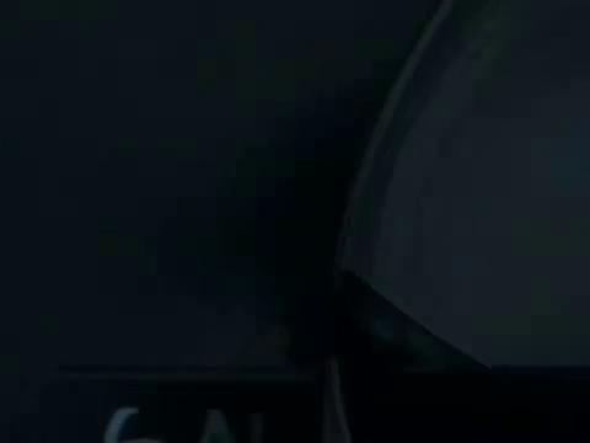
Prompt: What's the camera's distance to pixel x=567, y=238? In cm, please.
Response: approx. 13.7 cm

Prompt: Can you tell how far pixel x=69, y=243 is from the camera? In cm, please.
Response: approx. 15.9 cm

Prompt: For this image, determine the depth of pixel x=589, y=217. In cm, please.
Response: approx. 13.7 cm

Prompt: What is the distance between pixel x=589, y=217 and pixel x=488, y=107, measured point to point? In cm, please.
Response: approx. 5.7 cm

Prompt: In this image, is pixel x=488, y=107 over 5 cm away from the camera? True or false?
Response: true

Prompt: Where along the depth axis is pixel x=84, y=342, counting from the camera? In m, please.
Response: approx. 0.163 m

